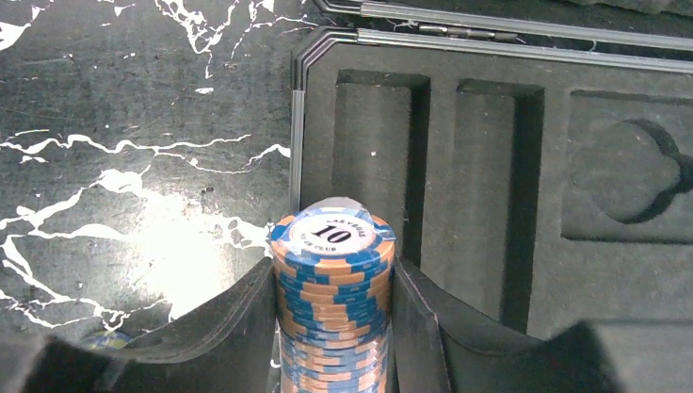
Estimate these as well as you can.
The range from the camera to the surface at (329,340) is 4.8 inches.
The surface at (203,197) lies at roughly 8.4 inches from the camera.
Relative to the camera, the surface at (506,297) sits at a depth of 7.8 inches.
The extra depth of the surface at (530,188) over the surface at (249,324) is 3.5 inches.
